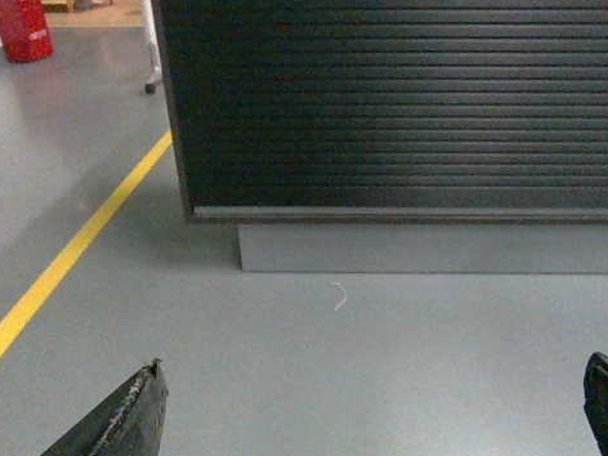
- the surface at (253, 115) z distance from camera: 93.8 centimetres.
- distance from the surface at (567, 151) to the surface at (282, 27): 55.7 centimetres.
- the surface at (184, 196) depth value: 102.4 centimetres.
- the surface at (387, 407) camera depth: 80.0 centimetres.
